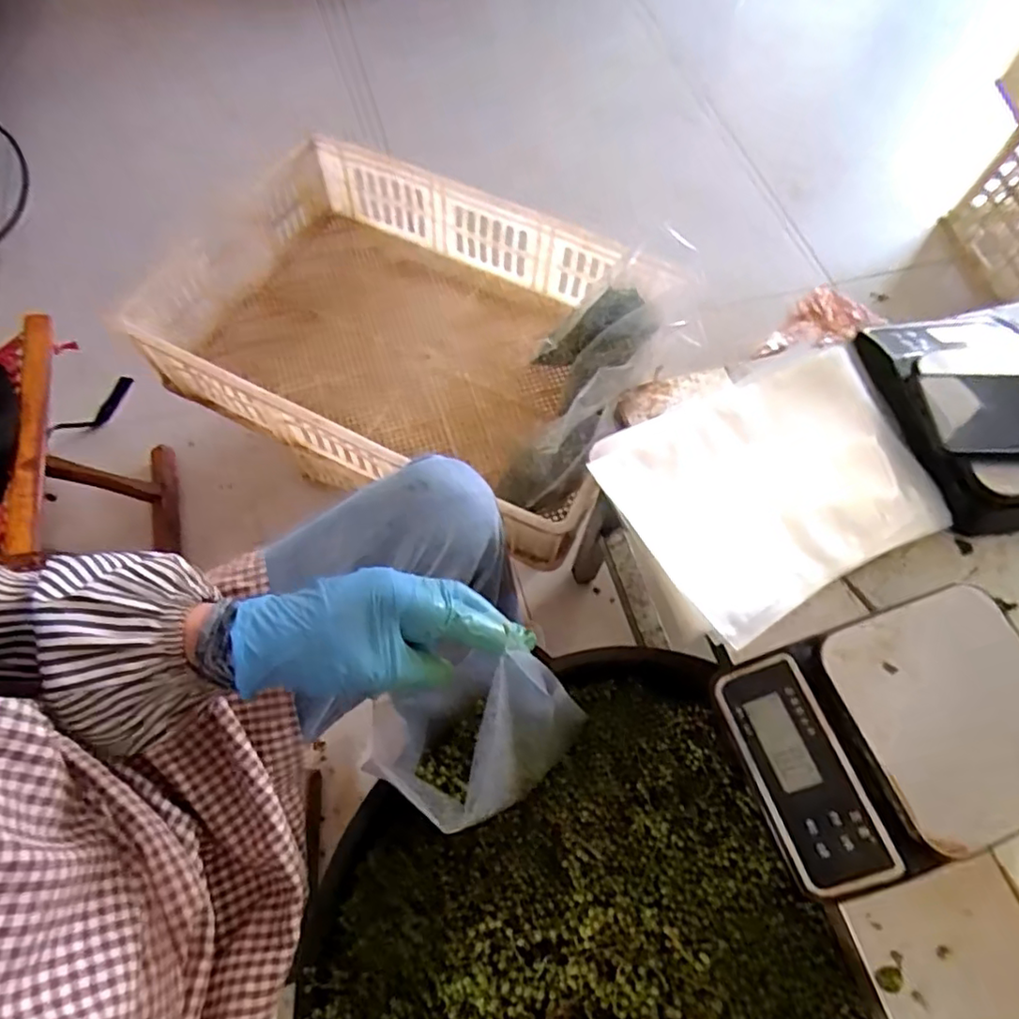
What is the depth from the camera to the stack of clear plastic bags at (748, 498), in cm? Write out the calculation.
Edge pixels: (650, 554), (887, 416)
True size across the line of sight ≈ 22.7 cm
Apparent size = √((887 − 650)² + (554 − 416)²) = 274 px
Focal length ≈ 620 px
Depth = focal length × true size / apparent size = 620 × 22.7 / 274 = 51.4 cm
